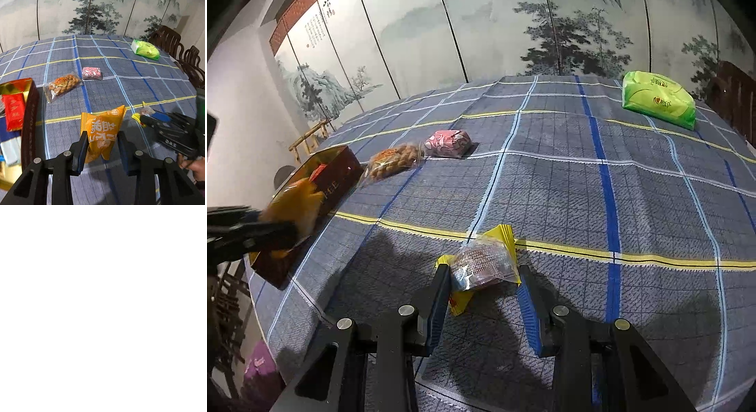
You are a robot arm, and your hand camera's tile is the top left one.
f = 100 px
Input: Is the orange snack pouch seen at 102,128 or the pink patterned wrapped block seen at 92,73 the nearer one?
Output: the orange snack pouch
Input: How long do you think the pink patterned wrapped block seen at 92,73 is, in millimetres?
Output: ~54 mm
